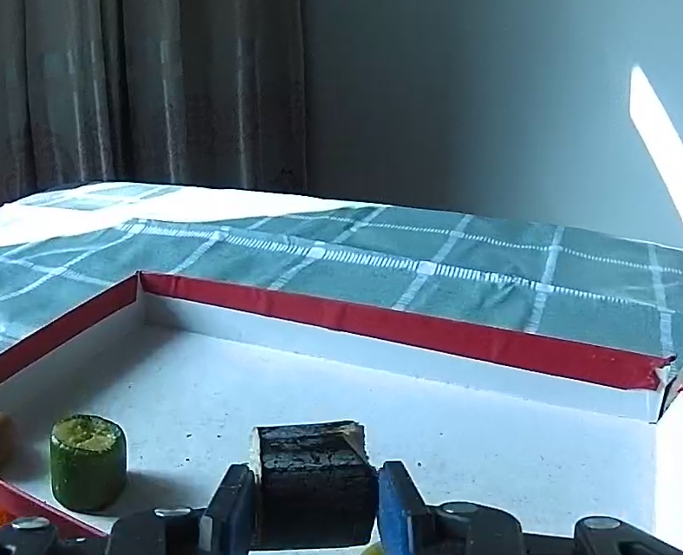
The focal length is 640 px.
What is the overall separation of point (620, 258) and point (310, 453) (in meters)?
0.454

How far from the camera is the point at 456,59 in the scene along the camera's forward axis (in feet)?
3.682

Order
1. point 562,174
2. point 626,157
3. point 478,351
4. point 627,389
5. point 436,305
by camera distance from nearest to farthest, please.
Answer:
point 627,389, point 478,351, point 436,305, point 626,157, point 562,174

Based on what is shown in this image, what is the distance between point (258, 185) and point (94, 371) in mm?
1028

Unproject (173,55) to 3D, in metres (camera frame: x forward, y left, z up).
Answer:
(1.020, 0.276, 0.376)

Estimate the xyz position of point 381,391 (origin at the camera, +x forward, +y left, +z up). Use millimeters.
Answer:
(316, -20, -56)

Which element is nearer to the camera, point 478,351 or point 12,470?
point 12,470

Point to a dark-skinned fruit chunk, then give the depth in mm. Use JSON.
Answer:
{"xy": [312, 471], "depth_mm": 124}

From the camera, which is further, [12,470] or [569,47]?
[569,47]

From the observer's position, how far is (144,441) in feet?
0.909

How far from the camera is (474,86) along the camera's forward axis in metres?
1.119

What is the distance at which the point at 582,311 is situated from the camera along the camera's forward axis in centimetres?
41.1

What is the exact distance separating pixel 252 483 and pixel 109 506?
0.145 metres

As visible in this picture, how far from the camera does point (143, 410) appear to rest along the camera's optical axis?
0.979 ft

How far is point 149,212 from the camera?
63.8 cm

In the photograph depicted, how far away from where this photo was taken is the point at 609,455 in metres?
0.267

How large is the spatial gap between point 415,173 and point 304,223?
706mm

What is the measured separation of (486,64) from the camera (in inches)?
42.94
